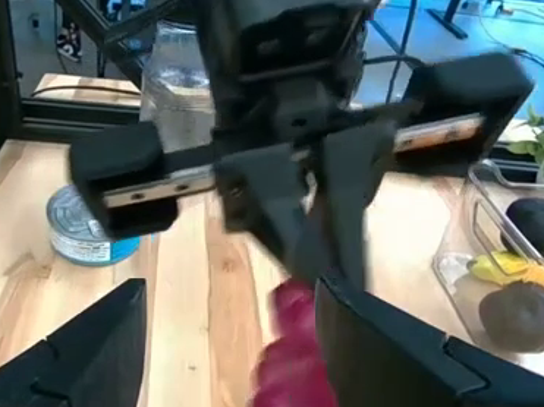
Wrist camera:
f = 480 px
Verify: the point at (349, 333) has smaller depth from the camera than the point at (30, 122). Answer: Yes.
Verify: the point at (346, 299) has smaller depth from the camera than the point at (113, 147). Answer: Yes.
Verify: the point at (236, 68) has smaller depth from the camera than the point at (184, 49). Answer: Yes.
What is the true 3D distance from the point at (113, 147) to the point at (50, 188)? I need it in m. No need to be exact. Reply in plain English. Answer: Roughly 0.33 meters.
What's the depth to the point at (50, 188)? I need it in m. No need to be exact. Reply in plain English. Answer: Around 0.46 meters.
